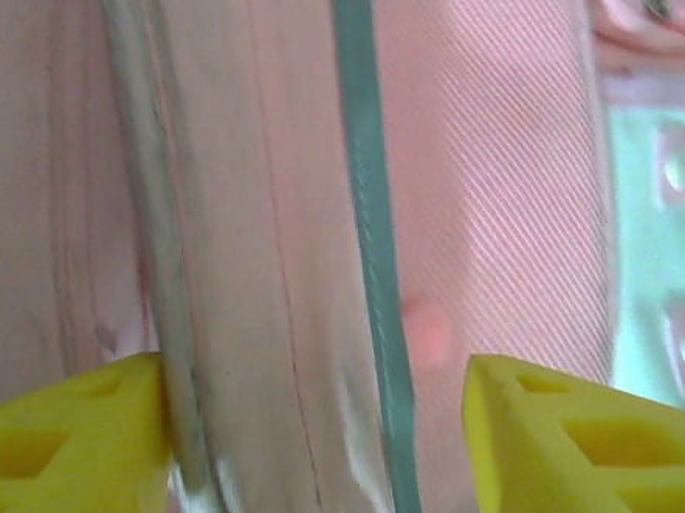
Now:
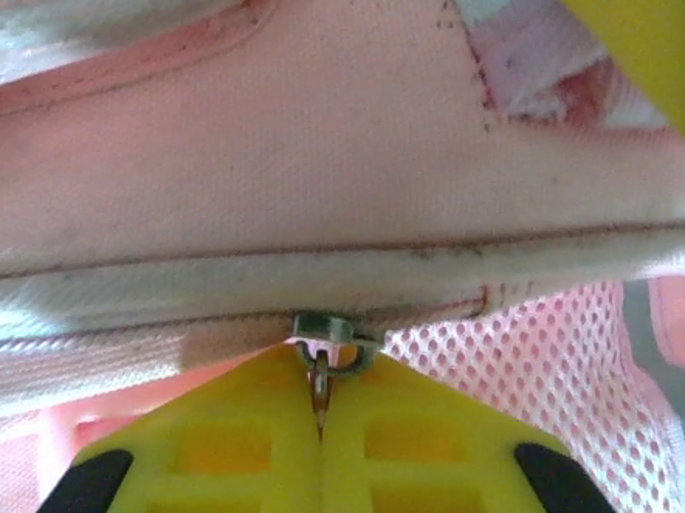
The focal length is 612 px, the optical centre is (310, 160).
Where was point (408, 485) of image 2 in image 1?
on the gripper
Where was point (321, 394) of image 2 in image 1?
on the gripper
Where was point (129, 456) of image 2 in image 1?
on the gripper
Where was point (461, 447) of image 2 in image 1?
on the gripper
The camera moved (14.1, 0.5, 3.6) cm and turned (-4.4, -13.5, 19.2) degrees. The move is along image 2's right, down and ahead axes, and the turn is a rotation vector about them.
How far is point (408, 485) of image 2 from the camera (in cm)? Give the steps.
Same point in image 1: it moves with the camera, so can't triangulate
Depth ≈ 5.9 cm
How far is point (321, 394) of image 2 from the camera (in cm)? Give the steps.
Same point in image 1: it moves with the camera, so can't triangulate
Depth ≈ 7.7 cm
